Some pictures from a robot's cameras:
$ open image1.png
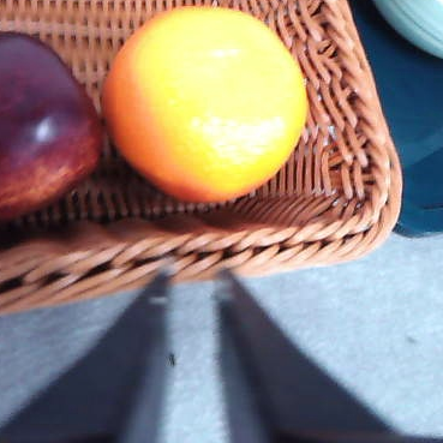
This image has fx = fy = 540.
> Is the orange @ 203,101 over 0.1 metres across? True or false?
False.
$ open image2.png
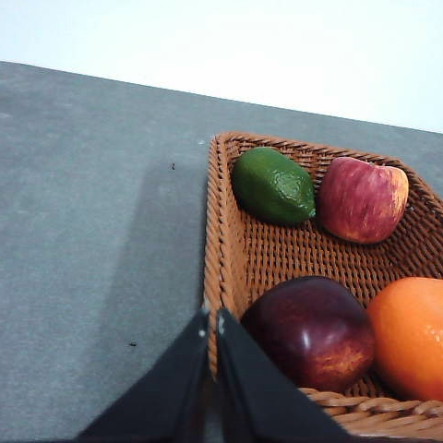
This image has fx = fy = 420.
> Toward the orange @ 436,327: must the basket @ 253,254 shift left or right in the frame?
Right.
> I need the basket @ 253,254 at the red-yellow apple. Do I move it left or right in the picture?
Right.
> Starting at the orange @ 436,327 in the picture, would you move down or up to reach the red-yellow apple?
Up.
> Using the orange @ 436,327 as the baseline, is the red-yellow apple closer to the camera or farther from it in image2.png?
Farther.
